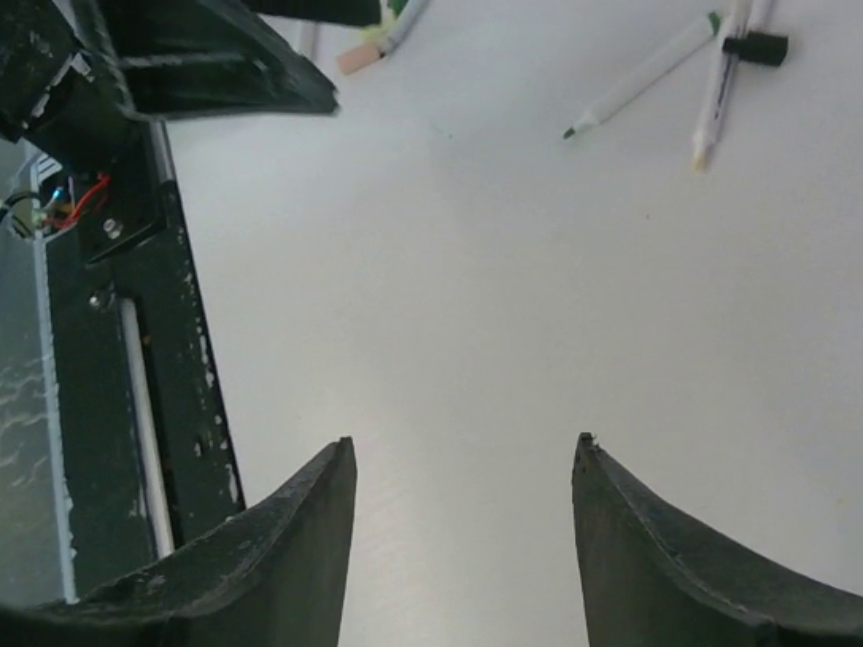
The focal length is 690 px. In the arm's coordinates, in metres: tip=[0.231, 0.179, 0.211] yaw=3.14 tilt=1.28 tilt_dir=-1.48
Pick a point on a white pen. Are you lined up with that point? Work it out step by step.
White pen: at (703, 30)
Going straight down, the gripper lands at: (596, 563)
Gap right in the image ≈ 0.085 m
Gap up in the image ≈ 0.300 m
Image right, in the arm's axes = (cos(yaw), sin(yaw)) = (cos(3.14), sin(3.14)) = (-1.000, 0.002)
Image up, in the arm's axes = (-sin(yaw), cos(yaw)) = (-0.002, -1.000)
Move = gap right × image right + gap up × image up = 0.085 × (-1.000, 0.002) + 0.300 × (-0.002, -1.000) = (-0.086, -0.300) m
New position = tip + move = (0.231, 0.179) + (-0.086, -0.300) = (0.145, -0.121) m
Length of the move = √((-0.086)² + (-0.300)²) = 0.312 m
Lined up (within 0.02 m)? 0.312 ≥ 0.02, so no
